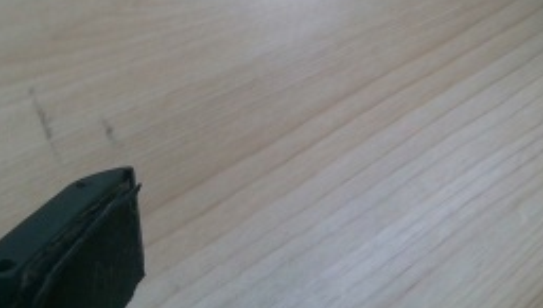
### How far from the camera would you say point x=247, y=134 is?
Around 184 mm

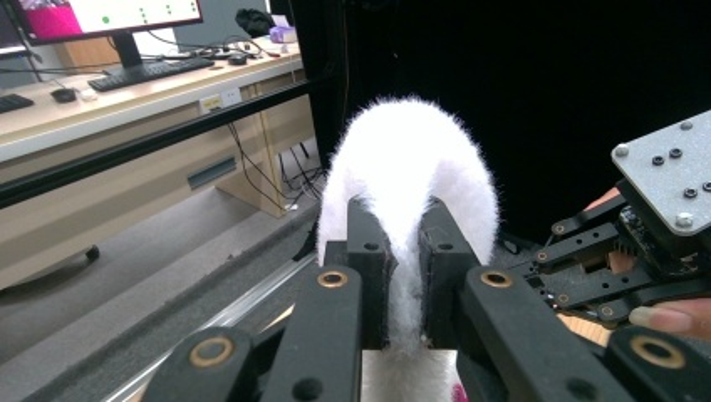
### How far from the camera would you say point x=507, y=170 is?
Around 1398 mm

